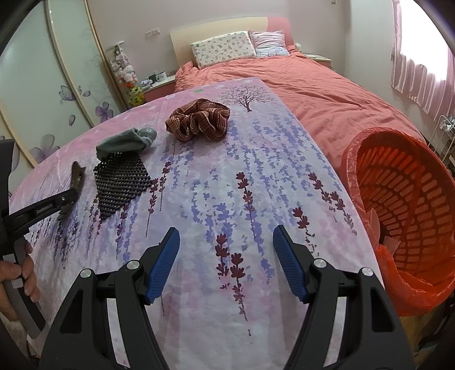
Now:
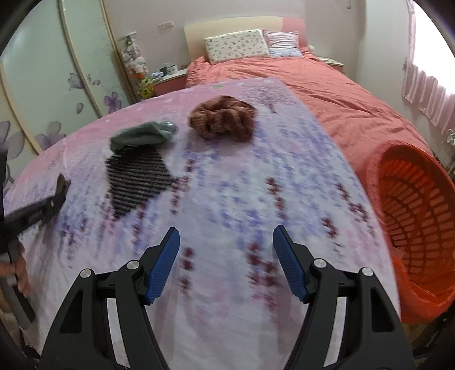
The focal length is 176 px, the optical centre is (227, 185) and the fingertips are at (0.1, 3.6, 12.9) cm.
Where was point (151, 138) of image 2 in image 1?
[133, 144]
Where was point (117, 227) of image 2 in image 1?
[103, 228]
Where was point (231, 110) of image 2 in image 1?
[205, 111]
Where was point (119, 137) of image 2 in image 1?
[104, 146]
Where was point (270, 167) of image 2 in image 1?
[241, 163]
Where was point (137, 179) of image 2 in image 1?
[121, 184]
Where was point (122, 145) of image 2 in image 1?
[107, 153]
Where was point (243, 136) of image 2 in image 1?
[216, 136]
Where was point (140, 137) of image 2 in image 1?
[123, 144]
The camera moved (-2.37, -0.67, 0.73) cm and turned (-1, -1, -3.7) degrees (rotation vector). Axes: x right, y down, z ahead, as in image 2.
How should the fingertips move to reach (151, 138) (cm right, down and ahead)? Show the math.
Match in image 1: (133, 144)
Lens distortion: too large to triangulate
Depth by eye ≈ 19.8 cm
Right of the camera ≈ -9.4 cm
Down from the camera ≈ -5.9 cm
From the fingertips = (right, down, depth) − fingertips = (-9.4, -5.9, 19.8) − (0.1, 3.6, 12.9) = (-9.5, -9.5, 6.9) cm
If I closed now, would that point be between the fingertips? no
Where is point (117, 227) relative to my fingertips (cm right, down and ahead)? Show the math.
Match in image 1: (103, 228)
Lens distortion: too large to triangulate
Depth by eye ≈ 14.7 cm
Right of the camera ≈ -11.0 cm
Down from the camera ≈ 4.2 cm
From the fingertips = (right, down, depth) − fingertips = (-11.0, 4.2, 14.7) − (0.1, 3.6, 12.9) = (-11.1, 0.6, 1.8) cm
If I closed now, would that point be between the fingertips? no
